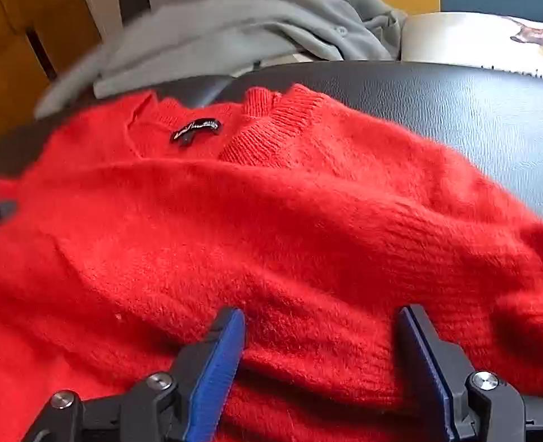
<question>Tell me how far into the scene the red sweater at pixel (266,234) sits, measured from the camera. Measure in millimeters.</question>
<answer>140</answer>
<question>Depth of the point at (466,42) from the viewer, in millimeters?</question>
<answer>428</answer>
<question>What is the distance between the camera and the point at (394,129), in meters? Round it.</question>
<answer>0.18</answer>
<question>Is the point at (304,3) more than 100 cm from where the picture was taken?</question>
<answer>No</answer>
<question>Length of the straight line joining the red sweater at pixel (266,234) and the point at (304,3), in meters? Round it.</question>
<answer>0.57</answer>
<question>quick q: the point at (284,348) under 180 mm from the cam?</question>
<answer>Yes</answer>
